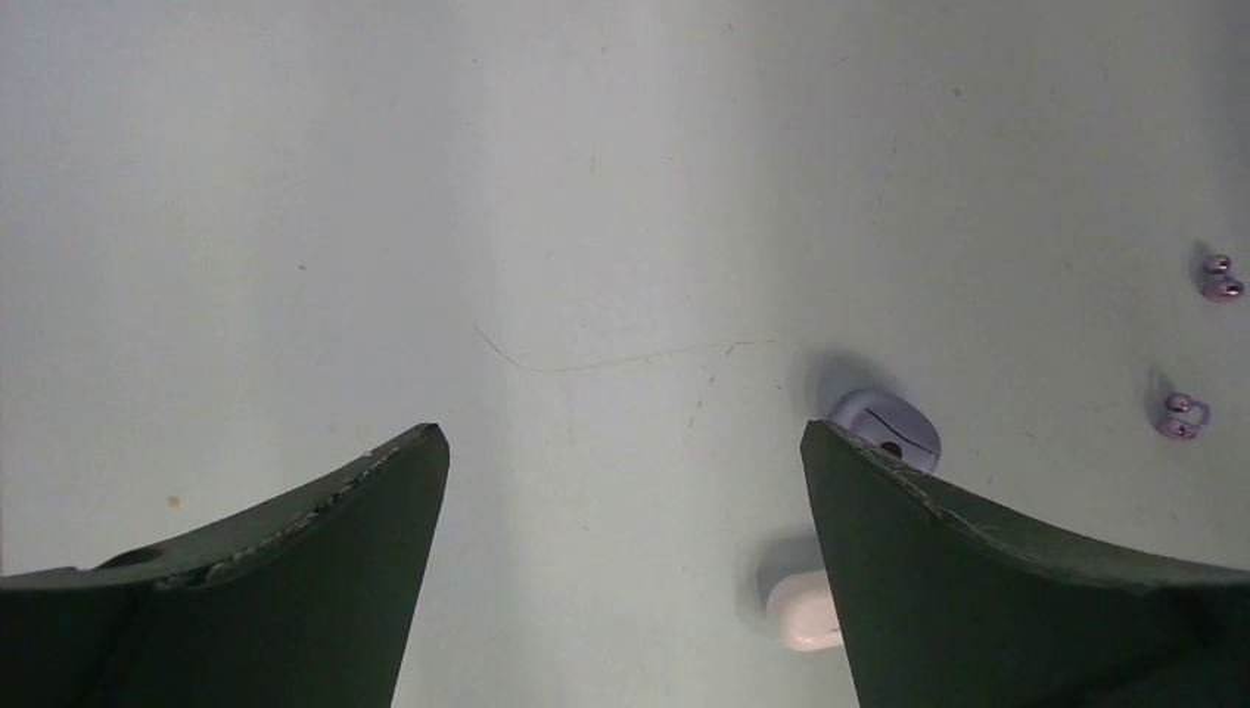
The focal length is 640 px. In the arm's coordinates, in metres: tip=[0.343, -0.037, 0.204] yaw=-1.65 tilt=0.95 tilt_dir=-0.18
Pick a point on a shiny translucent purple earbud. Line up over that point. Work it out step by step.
Shiny translucent purple earbud: at (1174, 428)
Going straight down, the gripper lands at: (580, 417)
Offset right in the image ≈ 0.360 m
Offset up in the image ≈ -0.011 m
Image right, in the arm's axes = (cos(yaw), sin(yaw)) = (cos(-1.65), sin(-1.65)) = (-0.079, -0.997)
Image up, in the arm's axes = (-sin(yaw), cos(yaw)) = (0.997, -0.079)
Move = offset right × image right + offset up × image up = 0.360 × (-0.079, -0.997) + (-0.011) × (0.997, -0.079) = (-0.039, -0.358) m
New position = tip + move = (0.343, -0.037) + (-0.039, -0.358) = (0.304, -0.395) m
Distance to move = √((-0.039)² + (-0.358)²) = 0.360 m
Already lined up (within 0.02 m)? 0.360 ≥ 0.02, so no
